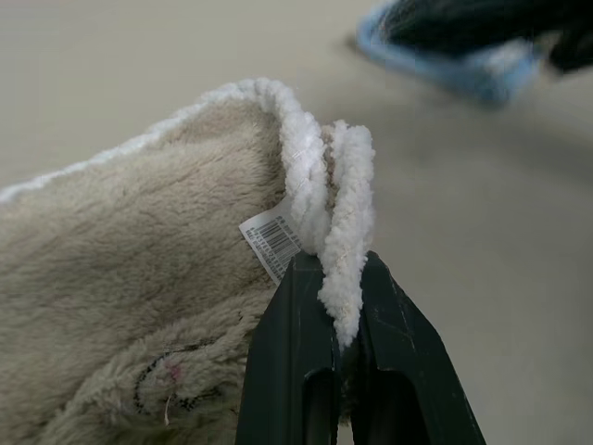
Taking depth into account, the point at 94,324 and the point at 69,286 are 13 millimetres apart.
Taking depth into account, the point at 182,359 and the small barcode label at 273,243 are 40 millimetres apart.
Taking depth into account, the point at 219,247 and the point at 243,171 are 26 millimetres apart.
